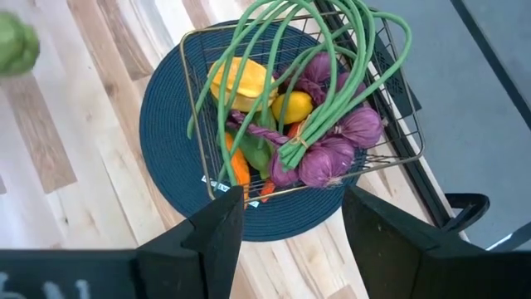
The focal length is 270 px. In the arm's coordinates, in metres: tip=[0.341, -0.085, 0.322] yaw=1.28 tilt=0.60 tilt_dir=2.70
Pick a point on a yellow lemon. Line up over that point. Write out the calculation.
Yellow lemon: at (299, 108)
Spot straight below the gripper: (252, 211)
Gap right in the picture ≈ 0.065 m
Gap up in the picture ≈ 0.150 m
Picture right, in the arm's axes = (cos(yaw), sin(yaw)) = (cos(1.28), sin(1.28)) = (0.287, 0.958)
Picture up, in the arm's axes = (-sin(yaw), cos(yaw)) = (-0.958, 0.287)
Move = gap right · picture right + gap up · picture up = 0.065 · (0.287, 0.958) + 0.150 · (-0.958, 0.287) = (-0.125, 0.105) m
New position = tip + move = (0.341, -0.085) + (-0.125, 0.105) = (0.216, 0.020) m
Length of the move = √((-0.125)² + 0.105²) = 0.163 m
Lined up to begin with (within 0.02 m)? 0.163 ≥ 0.02, so no
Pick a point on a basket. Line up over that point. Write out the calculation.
Basket: at (301, 37)
Spot straight below the gripper: (252, 211)
Gap right in the picture ≈ 0.081 m
Gap up in the picture ≈ 0.303 m
Picture right, in the arm's axes = (cos(yaw), sin(yaw)) = (cos(1.28), sin(1.28)) = (0.287, 0.958)
Picture up, in the arm's axes = (-sin(yaw), cos(yaw)) = (-0.958, 0.287)
Move = gap right · picture right + gap up · picture up = 0.081 · (0.287, 0.958) + 0.303 · (-0.958, 0.287) = (-0.267, 0.165) m
New position = tip + move = (0.341, -0.085) + (-0.267, 0.165) = (0.074, 0.080) m
Length of the move = √((-0.267)² + 0.165²) = 0.314 m
Lined up to begin with (within 0.02 m)? 0.314 ≥ 0.02, so no
